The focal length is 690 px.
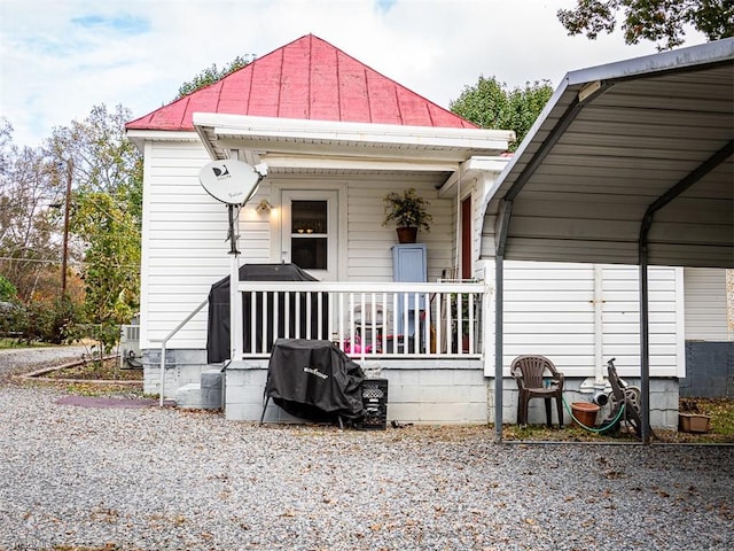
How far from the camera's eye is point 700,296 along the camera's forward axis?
12016 millimetres

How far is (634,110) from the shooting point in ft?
16.6

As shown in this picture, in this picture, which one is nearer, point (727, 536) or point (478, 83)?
point (727, 536)

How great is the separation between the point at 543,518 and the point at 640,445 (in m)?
3.10

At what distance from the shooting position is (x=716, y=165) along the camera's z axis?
5949mm

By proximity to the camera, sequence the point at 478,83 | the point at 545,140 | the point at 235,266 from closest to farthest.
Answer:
the point at 545,140
the point at 235,266
the point at 478,83

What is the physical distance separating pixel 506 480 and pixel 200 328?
5898mm

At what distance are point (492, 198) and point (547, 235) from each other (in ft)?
2.87

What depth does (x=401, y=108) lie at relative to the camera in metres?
10.9

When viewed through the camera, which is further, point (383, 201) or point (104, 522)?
point (383, 201)

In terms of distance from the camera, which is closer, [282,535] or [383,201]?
[282,535]

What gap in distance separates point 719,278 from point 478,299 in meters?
5.96

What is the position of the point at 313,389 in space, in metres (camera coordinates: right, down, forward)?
(-0.59, 1.25, 7.63)

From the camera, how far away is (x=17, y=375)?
12734mm

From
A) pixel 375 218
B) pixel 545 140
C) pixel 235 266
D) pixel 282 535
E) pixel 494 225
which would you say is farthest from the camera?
pixel 375 218

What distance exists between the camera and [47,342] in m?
21.8

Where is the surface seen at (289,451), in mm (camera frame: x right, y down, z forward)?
(-718, 1634, 6445)

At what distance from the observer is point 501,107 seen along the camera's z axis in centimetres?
2611

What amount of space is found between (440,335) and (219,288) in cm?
296

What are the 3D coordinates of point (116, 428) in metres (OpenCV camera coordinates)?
(-2.66, 1.62, 7.36)

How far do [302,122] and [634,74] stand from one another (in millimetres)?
4851

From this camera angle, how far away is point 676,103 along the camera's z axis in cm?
491

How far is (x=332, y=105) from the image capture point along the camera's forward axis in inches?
419
